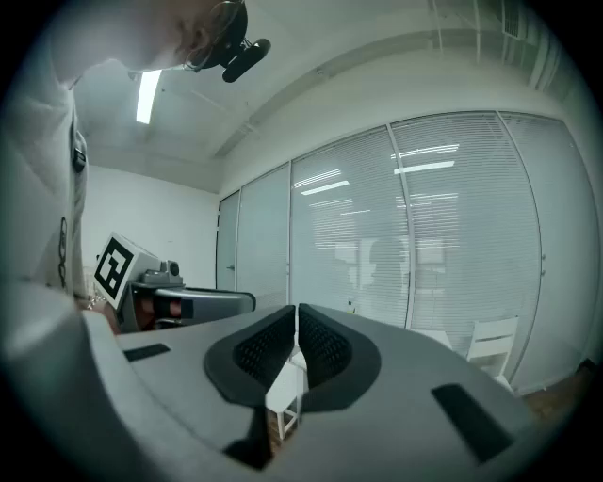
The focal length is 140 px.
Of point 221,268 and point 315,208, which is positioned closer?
point 315,208

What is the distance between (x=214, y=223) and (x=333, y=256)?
8.587ft

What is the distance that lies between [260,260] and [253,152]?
5.782ft

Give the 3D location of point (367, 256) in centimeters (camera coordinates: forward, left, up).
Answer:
(99.7, -49.0, -13.4)

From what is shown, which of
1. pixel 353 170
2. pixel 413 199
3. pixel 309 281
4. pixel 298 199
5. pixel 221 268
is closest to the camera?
pixel 413 199

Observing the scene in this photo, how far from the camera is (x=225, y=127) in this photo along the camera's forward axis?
1.973 metres

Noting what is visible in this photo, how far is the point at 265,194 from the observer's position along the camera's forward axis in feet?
5.823

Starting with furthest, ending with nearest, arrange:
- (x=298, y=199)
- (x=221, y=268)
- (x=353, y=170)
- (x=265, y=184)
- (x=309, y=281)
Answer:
1. (x=221, y=268)
2. (x=265, y=184)
3. (x=298, y=199)
4. (x=309, y=281)
5. (x=353, y=170)

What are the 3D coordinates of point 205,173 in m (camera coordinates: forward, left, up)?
(2.629, 2.114, 1.429)

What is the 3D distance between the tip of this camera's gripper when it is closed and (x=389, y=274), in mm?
1023

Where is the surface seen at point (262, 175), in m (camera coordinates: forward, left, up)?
(1.856, 0.552, 0.881)

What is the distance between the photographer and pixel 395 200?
0.899 m

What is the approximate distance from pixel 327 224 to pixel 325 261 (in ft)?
1.044

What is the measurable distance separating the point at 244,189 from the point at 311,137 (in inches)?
51.60

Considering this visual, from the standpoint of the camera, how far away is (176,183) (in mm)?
2185

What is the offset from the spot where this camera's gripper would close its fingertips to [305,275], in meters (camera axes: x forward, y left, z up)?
(1.196, -0.042, -0.292)

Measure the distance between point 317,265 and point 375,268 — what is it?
493mm

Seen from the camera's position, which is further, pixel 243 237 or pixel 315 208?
pixel 243 237

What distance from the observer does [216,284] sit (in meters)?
2.576

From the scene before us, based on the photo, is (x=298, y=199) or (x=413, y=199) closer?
(x=413, y=199)

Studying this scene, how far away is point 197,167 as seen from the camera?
2.494 m

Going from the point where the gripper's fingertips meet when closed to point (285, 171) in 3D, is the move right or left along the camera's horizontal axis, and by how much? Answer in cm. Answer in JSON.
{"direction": "left", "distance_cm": 18.1}

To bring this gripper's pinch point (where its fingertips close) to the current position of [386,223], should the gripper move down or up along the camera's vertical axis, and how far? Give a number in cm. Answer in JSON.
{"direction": "up", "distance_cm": 16.0}

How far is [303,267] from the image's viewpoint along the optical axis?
4.338 feet

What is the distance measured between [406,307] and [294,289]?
0.978 meters

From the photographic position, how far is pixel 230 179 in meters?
2.503

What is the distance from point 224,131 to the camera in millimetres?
2042
